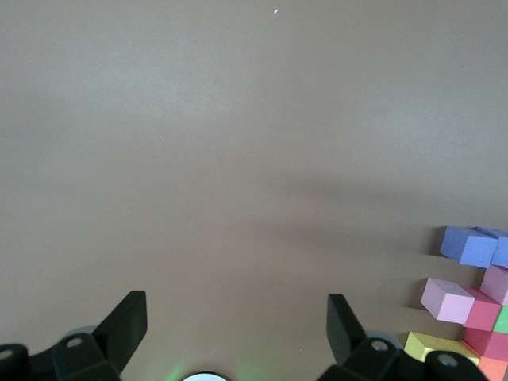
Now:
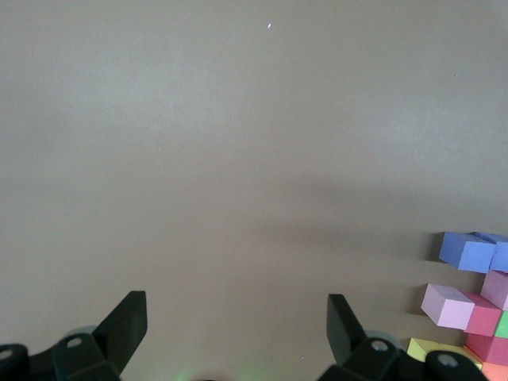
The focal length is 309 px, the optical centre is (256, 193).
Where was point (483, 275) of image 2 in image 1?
[484, 270]
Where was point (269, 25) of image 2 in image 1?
[275, 11]
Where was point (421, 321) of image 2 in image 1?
[420, 315]
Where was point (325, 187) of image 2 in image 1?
[328, 179]
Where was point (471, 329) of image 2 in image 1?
[469, 324]
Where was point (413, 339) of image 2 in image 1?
[411, 333]
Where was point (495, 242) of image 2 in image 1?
[497, 237]
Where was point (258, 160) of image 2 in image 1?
[261, 150]
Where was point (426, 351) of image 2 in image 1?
[425, 346]
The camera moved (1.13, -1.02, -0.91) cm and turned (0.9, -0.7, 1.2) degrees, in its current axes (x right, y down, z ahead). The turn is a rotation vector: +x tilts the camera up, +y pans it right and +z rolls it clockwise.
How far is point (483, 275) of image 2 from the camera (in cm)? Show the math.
Same point in image 1: (484, 270)
Lens distortion: small
With the camera's turn undone = (484, 270) rotated by (-0.9, 0.7, -1.2) degrees = (492, 271)
Parallax in x = 492 − 483 = 9 px, too small to triangulate
Estimated depth ≈ 65.0 cm
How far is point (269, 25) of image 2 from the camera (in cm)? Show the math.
Same point in image 1: (275, 11)
Lens distortion: small
With the camera's turn undone = (275, 11) rotated by (-0.9, 0.7, -1.2) degrees = (275, 17)
Parallax in y = 17 − 25 = -8 px, too small to triangulate
Estimated depth ≈ 55.4 cm
